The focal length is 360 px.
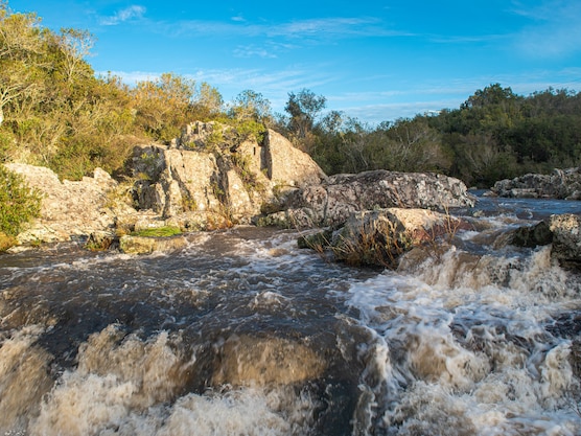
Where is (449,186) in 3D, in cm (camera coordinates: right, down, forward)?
(707, -140, 1606)

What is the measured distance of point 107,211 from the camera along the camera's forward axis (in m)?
13.8

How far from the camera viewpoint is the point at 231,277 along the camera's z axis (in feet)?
24.5

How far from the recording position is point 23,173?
522 inches

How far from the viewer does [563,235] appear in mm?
6236

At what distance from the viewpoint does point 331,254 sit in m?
9.03

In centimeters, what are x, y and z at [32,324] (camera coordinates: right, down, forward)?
(-401, 166, 549)

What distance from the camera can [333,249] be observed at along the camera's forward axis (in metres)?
8.53

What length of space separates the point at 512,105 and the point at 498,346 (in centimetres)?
6582

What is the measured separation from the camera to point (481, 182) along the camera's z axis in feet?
119

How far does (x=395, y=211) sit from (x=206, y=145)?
11.4 m

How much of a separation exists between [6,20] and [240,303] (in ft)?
65.3

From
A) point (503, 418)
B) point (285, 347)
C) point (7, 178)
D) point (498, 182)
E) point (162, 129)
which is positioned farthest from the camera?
point (498, 182)

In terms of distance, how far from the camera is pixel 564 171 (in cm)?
2579

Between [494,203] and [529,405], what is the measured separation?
53.3 feet

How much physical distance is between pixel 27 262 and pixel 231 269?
510 centimetres

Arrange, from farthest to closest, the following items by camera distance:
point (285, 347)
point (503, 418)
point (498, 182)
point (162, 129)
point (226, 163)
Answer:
point (498, 182) > point (162, 129) > point (226, 163) > point (285, 347) > point (503, 418)

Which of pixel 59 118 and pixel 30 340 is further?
pixel 59 118

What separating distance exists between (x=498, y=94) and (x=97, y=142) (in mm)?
71353

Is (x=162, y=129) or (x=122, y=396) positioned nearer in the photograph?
(x=122, y=396)

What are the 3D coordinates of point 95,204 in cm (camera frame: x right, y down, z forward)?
(-777, -54, 1411)

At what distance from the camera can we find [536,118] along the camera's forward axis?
43433 millimetres

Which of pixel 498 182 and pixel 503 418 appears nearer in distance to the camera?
pixel 503 418
